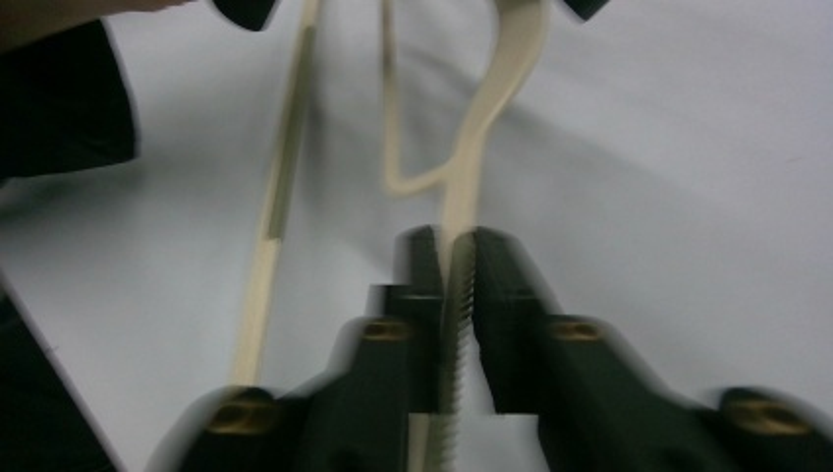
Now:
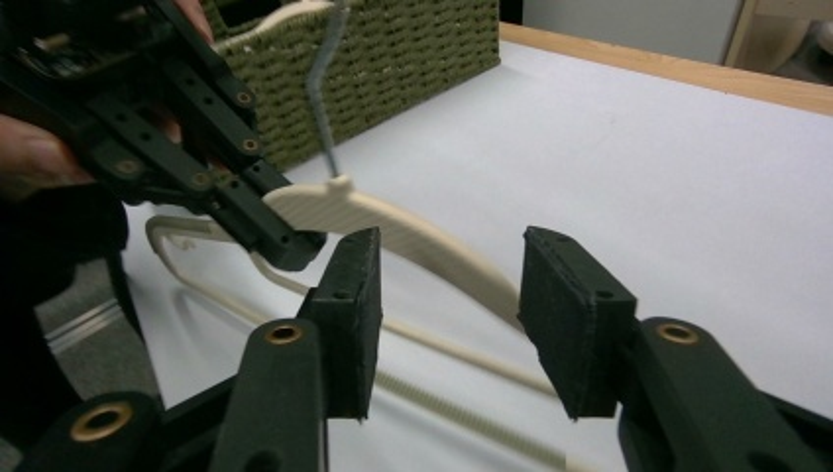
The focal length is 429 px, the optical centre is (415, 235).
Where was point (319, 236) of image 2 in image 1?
moved
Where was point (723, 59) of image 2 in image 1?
out of view
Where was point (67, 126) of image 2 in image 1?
moved
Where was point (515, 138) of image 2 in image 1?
out of view
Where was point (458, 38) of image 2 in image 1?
out of view
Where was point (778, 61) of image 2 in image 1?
out of view
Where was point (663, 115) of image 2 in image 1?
out of view
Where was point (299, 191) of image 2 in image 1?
moved
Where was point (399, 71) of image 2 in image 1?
out of view
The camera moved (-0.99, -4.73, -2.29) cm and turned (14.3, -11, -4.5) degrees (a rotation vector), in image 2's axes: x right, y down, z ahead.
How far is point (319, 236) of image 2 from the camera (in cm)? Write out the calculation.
Match in image 1: it moved, so can't triangulate
Estimated depth ≈ 16.6 cm
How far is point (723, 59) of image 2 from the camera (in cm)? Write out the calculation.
Match in image 1: out of view, so can't triangulate
Estimated depth ≈ 126.2 cm
